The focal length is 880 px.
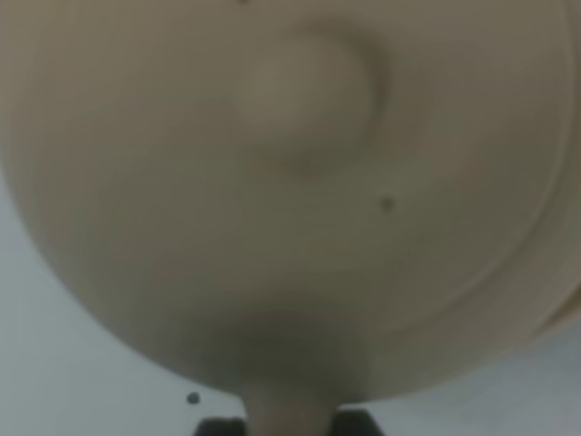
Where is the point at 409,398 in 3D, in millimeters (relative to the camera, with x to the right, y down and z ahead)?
(22, 34, 167)

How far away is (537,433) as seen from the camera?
0.165 metres

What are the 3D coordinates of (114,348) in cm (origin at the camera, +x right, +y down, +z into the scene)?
(-3.5, 2.6, 17.2)

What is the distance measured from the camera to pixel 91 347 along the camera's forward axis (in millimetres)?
172

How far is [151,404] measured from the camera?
0.567ft

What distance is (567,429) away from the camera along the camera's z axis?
0.164m

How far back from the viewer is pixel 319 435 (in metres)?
0.106

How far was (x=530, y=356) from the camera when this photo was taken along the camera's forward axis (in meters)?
0.162

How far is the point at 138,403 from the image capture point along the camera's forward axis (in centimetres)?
17.3

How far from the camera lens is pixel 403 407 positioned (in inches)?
6.59

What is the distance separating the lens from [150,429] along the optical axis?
0.174 m
